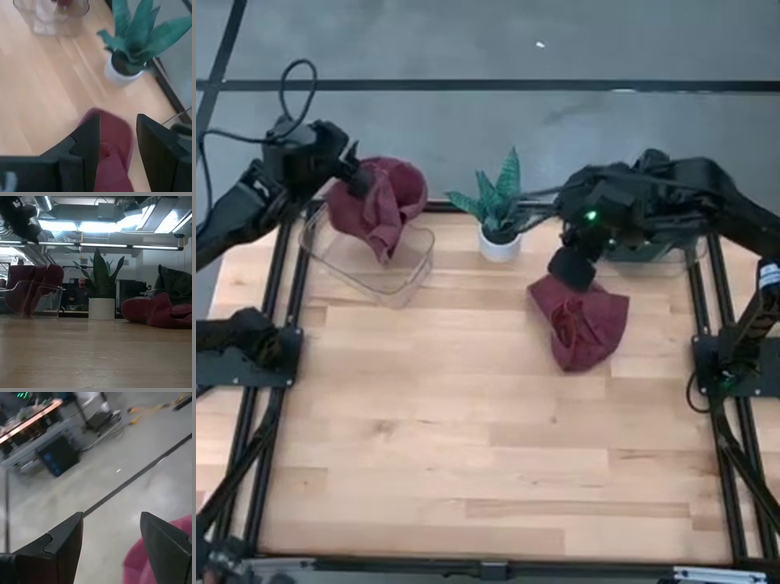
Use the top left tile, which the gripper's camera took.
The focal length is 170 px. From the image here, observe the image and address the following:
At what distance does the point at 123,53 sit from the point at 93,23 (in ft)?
0.767

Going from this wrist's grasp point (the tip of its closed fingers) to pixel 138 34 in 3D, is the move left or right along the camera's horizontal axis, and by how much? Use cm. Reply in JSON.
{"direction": "right", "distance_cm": 6.8}

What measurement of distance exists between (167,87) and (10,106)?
423 mm

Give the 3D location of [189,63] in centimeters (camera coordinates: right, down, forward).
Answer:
(84.3, -29.7, 152.3)

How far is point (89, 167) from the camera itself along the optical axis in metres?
0.069

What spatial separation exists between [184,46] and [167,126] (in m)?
1.364

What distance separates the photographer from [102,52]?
50.1 cm

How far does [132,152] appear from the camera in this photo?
41.1cm

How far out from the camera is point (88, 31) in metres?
0.511

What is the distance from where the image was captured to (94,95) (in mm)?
471

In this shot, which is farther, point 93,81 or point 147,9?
point 93,81

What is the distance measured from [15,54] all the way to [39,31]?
8.9 centimetres

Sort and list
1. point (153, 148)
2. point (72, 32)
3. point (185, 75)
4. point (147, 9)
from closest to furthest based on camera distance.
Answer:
point (153, 148) → point (147, 9) → point (72, 32) → point (185, 75)

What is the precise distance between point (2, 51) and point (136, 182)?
488mm

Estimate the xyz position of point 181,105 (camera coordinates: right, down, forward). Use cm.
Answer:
(24.1, 2.6, 47.8)

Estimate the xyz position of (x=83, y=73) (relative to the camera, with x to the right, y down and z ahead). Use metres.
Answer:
(-0.034, -0.063, 0.481)

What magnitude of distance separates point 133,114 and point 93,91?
0.126m

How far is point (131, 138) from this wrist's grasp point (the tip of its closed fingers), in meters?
0.335

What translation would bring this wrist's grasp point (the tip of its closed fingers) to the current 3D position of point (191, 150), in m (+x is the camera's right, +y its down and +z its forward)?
(0.020, 0.002, -0.047)

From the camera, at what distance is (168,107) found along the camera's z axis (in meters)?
0.488

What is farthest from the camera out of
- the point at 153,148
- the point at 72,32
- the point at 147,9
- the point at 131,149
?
the point at 72,32

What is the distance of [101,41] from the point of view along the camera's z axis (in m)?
0.508

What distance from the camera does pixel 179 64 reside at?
1.505 m

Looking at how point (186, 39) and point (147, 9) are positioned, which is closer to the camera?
point (147, 9)

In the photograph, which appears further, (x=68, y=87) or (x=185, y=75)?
(x=185, y=75)

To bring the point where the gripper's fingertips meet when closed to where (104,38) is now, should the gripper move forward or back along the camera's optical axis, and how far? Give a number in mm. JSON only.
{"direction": "forward", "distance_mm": 156}

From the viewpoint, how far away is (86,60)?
1.609ft
